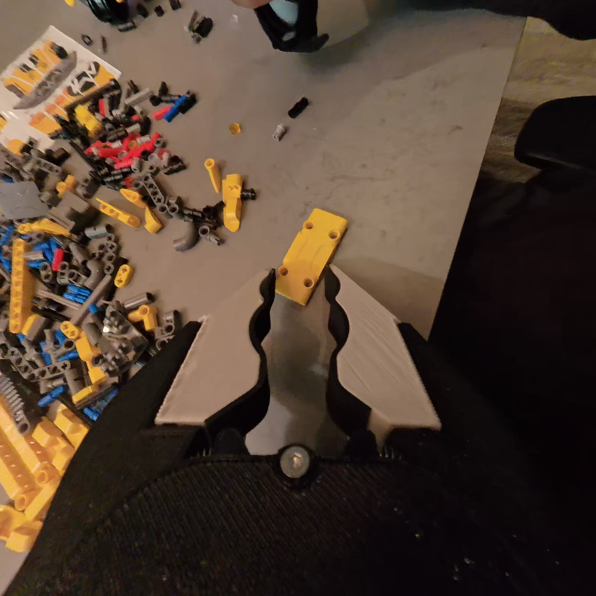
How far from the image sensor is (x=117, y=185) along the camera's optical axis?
192mm

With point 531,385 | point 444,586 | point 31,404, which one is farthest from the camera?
point 31,404

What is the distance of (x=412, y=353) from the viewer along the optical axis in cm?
8.2

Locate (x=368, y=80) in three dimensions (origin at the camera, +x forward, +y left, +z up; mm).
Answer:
(182, -50, 153)

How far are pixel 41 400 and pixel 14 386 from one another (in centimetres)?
2.2

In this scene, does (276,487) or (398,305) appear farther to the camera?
(398,305)

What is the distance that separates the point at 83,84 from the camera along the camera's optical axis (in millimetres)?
235

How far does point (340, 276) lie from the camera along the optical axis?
4.83 inches

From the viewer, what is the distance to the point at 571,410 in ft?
0.376

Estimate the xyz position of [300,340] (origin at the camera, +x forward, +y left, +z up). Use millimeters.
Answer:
(147, -1, -24)

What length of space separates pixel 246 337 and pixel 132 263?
0.139 metres

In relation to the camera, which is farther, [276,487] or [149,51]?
[149,51]

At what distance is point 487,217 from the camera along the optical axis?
0.168 m

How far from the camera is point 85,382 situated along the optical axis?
0.160 meters

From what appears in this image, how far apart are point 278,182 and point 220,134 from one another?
2.60 inches

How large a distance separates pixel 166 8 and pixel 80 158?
0.167 m

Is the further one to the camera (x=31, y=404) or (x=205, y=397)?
(x=31, y=404)

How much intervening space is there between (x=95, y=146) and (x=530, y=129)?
0.394 m

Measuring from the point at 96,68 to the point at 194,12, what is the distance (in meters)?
0.102

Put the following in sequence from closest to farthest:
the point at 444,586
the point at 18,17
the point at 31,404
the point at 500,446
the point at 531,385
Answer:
1. the point at 444,586
2. the point at 500,446
3. the point at 531,385
4. the point at 31,404
5. the point at 18,17

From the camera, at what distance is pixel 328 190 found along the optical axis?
0.548 feet

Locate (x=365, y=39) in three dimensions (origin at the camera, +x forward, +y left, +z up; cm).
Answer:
(19.1, -5.0, 19.1)

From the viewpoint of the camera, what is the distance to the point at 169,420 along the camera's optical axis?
0.063 m
